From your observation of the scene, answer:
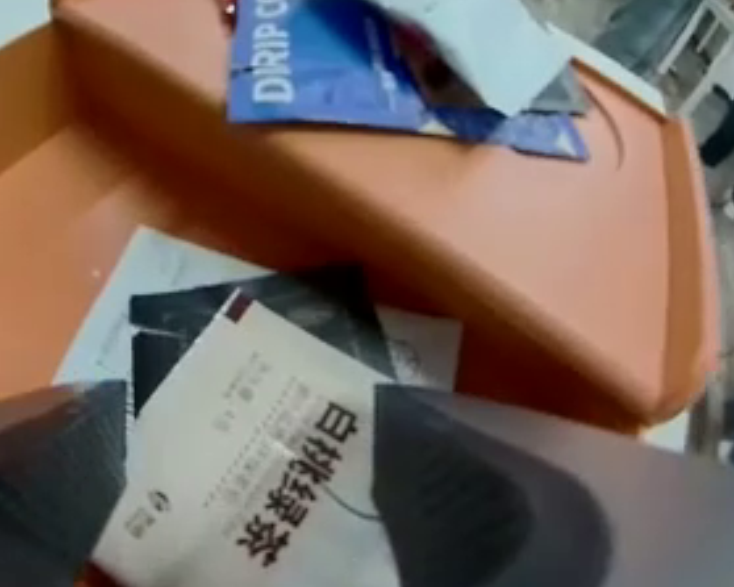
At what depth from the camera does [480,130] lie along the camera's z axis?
0.114 m

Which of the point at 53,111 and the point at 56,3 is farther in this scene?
the point at 53,111

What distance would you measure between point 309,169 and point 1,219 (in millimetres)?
125

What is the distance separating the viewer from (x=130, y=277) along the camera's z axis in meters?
0.120

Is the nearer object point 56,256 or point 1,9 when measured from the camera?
point 56,256

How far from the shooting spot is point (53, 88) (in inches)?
4.44

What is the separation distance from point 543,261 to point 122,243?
134mm

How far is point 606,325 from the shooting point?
0.104 metres

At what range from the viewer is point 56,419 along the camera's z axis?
0.064 m

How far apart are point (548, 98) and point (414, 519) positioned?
139 mm

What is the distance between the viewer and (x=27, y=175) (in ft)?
0.387

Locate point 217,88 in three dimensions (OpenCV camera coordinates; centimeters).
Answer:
(-4.1, -5.9, 9.8)

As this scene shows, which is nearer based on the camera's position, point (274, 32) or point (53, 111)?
point (274, 32)

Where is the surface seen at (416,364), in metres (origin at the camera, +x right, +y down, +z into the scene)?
(0.015, 0.021, 0.126)

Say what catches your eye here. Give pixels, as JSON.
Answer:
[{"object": "white printed packet", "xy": [248, 525]}]

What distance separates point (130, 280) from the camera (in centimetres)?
12.0

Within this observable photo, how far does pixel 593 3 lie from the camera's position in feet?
10.201

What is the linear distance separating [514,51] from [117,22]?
132 mm
